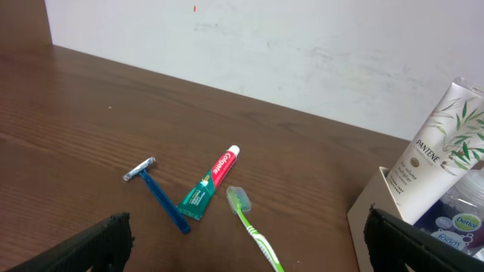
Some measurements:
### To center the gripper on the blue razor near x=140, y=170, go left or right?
left

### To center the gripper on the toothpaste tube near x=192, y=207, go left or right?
left

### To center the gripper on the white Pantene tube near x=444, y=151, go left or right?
right

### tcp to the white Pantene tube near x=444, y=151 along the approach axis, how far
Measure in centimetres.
approximately 12.4 centimetres

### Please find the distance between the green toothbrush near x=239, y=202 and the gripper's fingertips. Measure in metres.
approximately 0.223 metres

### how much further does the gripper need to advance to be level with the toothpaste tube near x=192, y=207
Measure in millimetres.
approximately 154 millimetres

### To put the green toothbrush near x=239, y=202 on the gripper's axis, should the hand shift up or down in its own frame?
down

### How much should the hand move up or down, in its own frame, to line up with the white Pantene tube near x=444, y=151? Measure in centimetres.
3.8 centimetres down

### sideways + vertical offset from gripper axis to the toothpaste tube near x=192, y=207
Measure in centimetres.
6.1 centimetres left, then 13.3 centimetres down

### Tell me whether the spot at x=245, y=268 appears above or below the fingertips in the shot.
below

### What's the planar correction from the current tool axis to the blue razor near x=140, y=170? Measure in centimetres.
13.7 centimetres left, then 11.2 centimetres down

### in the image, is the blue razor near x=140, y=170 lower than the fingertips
no

